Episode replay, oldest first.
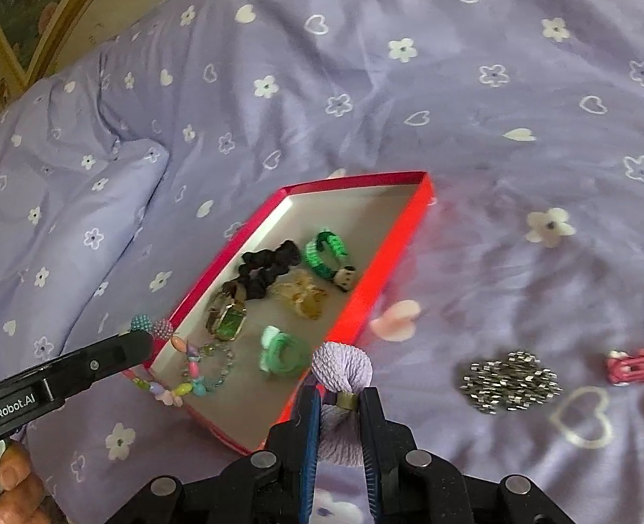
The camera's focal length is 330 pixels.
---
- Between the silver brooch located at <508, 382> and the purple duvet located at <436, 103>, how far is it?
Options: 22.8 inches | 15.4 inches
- 15.4 inches
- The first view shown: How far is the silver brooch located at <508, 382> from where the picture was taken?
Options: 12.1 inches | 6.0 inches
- 6.0 inches
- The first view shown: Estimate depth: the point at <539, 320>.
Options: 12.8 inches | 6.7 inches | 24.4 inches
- 6.7 inches
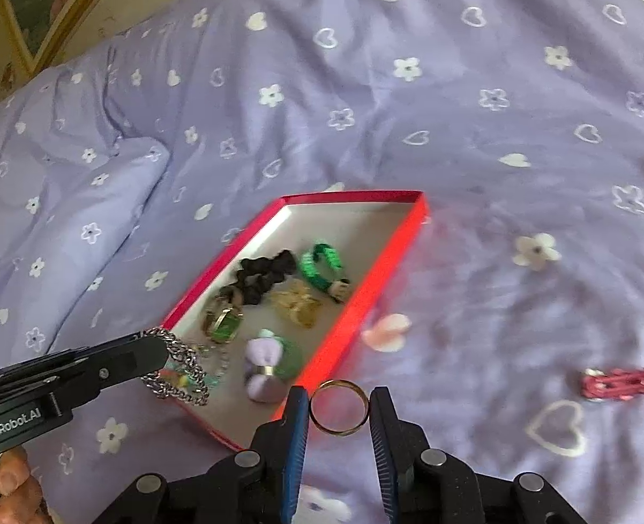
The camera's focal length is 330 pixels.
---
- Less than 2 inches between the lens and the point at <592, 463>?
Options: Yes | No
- No
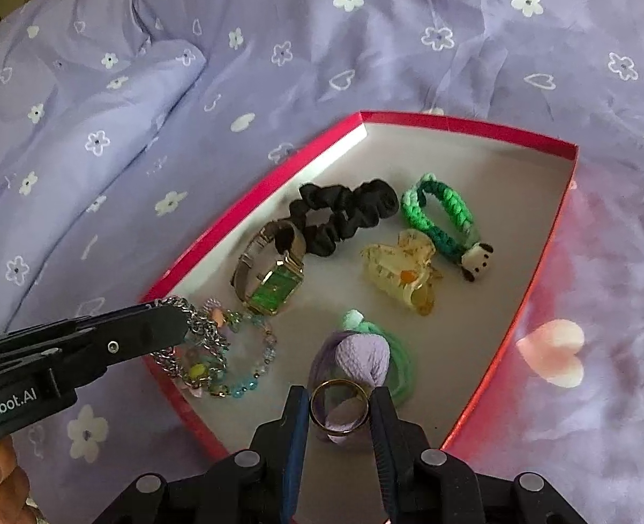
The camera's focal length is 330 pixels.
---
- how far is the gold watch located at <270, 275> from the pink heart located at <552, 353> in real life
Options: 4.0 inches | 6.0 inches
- 6.0 inches
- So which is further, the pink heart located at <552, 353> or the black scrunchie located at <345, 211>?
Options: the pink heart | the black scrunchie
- the black scrunchie
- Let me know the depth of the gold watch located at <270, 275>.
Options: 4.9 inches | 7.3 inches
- 7.3 inches
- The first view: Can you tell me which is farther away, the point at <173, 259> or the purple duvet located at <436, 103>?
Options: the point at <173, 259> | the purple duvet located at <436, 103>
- the point at <173, 259>
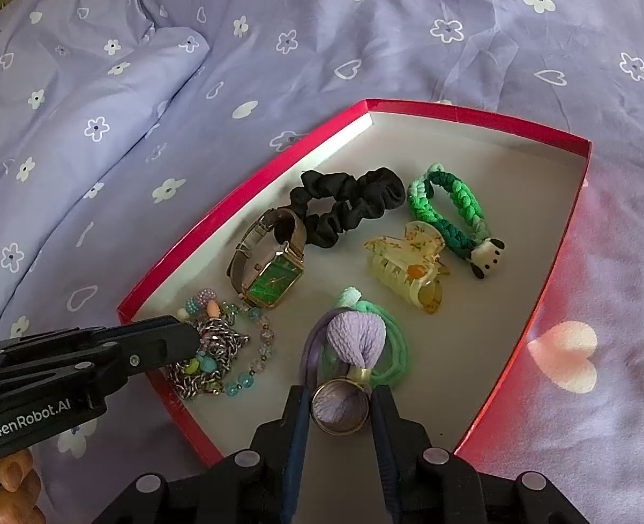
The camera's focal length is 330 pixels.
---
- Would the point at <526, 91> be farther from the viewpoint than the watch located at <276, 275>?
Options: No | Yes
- Yes
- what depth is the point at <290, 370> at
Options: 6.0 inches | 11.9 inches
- 6.0 inches
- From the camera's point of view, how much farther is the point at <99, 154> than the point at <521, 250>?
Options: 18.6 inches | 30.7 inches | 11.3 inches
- 11.3 inches
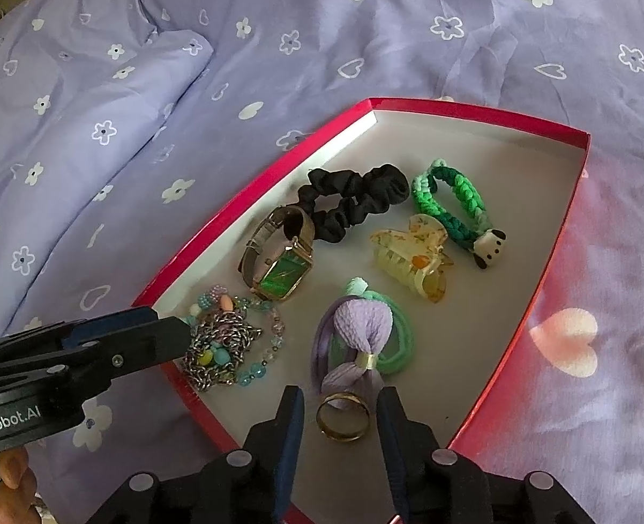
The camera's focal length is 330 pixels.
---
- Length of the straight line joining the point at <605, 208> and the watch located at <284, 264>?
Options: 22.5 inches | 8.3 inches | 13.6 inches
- 8.3 inches
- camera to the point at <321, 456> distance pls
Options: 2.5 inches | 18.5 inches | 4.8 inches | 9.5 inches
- 4.8 inches
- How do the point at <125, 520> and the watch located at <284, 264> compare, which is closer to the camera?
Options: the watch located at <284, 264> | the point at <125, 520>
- the point at <125, 520>
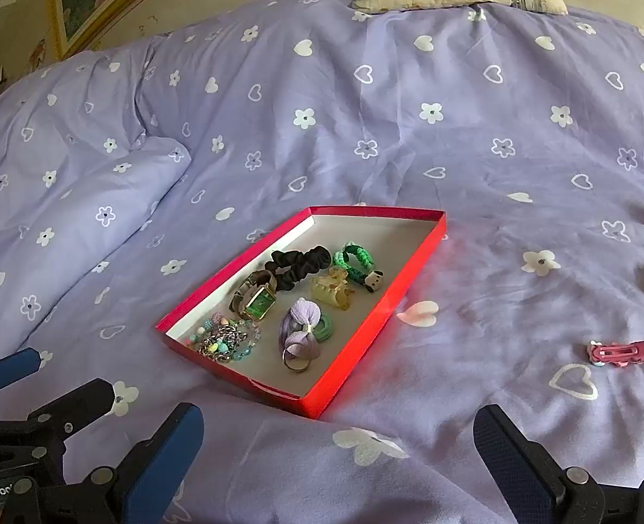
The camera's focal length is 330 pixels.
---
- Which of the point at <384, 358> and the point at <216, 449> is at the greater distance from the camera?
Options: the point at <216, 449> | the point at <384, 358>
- the point at <384, 358>
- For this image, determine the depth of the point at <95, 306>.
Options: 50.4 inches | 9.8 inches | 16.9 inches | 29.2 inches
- 16.9 inches
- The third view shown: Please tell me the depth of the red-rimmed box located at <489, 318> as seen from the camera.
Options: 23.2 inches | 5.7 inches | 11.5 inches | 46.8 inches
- 5.7 inches
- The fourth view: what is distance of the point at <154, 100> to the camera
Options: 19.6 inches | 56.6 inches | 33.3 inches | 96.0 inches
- 19.6 inches
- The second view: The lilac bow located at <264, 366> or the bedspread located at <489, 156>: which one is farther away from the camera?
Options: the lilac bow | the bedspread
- the bedspread
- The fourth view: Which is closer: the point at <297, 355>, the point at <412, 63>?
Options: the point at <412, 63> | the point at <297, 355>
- the point at <297, 355>
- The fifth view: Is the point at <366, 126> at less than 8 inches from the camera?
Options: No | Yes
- No
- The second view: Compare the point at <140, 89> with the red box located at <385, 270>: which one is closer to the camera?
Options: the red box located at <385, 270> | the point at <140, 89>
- the red box located at <385, 270>
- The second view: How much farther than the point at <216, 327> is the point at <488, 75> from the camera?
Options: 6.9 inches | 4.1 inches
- 4.1 inches
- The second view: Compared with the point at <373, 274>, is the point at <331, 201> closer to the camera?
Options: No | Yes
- No
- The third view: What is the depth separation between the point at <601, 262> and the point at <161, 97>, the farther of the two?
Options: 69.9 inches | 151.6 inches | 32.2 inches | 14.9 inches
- 14.9 inches
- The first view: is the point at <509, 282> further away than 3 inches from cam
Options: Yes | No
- Yes
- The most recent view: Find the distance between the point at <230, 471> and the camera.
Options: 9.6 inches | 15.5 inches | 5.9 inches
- 5.9 inches
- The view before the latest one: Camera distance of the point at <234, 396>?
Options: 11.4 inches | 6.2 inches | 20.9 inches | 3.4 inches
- 6.2 inches
